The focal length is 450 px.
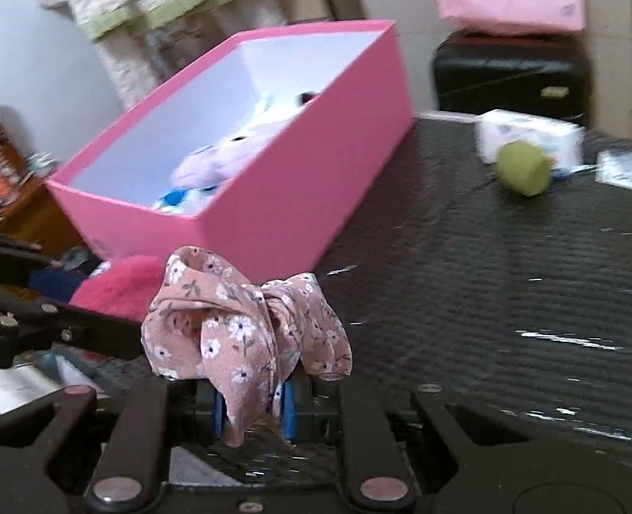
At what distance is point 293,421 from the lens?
3.81 inches

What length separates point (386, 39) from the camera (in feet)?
1.21

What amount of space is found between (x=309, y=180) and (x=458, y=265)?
0.394 ft

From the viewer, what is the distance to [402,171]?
403mm

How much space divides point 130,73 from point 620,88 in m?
1.25

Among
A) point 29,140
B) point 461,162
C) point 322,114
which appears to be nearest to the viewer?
point 322,114

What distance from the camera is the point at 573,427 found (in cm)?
20.3

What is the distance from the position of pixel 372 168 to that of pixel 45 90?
1443mm

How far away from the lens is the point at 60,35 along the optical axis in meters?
1.29

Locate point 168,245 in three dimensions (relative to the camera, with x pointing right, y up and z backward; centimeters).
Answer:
(-9.4, 0.8, -27.9)

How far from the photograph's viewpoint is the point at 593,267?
269mm

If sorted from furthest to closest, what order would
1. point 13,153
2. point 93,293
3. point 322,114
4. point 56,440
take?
point 13,153
point 322,114
point 93,293
point 56,440

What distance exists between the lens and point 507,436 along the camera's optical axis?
73 millimetres

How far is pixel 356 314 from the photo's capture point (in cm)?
30.4

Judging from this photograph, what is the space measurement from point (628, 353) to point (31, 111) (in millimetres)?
1681

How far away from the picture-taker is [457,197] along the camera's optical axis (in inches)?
14.11

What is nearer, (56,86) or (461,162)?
(461,162)

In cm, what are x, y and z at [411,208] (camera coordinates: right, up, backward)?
(7.9, 3.9, -36.5)

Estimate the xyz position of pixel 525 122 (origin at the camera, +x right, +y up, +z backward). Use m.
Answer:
(0.178, 0.110, -0.338)

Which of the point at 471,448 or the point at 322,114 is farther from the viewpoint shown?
the point at 322,114

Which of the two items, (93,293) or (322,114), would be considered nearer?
(93,293)

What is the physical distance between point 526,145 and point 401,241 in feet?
0.42

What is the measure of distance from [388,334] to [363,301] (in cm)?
3.4
